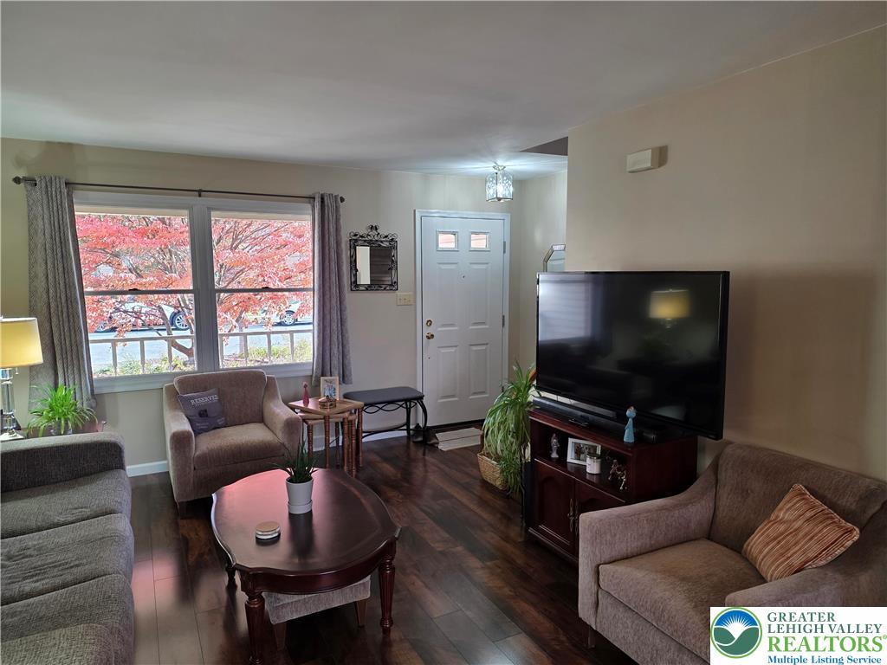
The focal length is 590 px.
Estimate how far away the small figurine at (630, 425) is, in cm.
285.7
